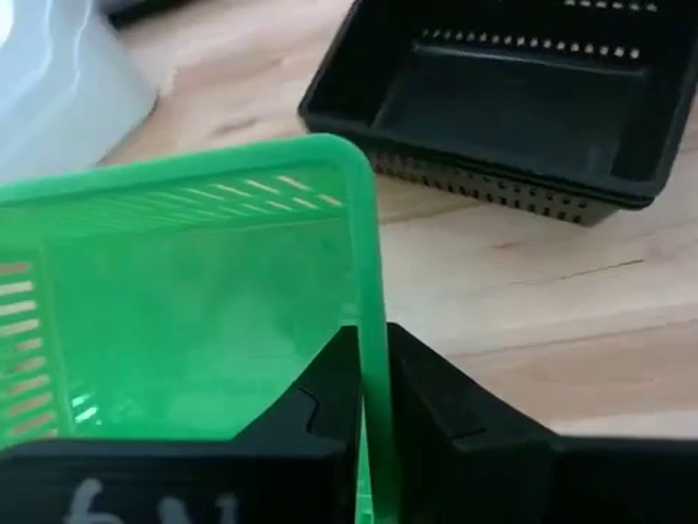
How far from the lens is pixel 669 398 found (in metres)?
0.214

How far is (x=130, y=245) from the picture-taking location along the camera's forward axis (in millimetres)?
168

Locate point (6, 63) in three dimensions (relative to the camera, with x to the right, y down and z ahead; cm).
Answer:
(-20.6, -11.9, 26.8)

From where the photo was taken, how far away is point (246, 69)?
36.3 centimetres

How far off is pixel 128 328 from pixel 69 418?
0.152ft

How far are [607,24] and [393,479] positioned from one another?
260 millimetres

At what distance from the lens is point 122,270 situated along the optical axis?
0.559 ft

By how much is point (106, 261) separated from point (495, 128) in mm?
218

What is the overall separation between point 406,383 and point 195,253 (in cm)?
11.4

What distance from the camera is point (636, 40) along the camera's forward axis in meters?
0.245

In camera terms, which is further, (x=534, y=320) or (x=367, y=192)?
(x=534, y=320)

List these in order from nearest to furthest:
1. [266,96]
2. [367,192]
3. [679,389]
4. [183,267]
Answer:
[367,192]
[183,267]
[679,389]
[266,96]

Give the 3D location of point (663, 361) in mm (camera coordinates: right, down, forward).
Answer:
(142, 45, 220)

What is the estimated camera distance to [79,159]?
34.2 centimetres

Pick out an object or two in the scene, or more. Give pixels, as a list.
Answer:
- green wall [364,304]

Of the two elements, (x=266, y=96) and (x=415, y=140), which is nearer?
(x=415, y=140)

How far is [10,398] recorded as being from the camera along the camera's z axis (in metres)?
0.166

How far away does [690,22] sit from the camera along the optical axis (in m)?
0.219
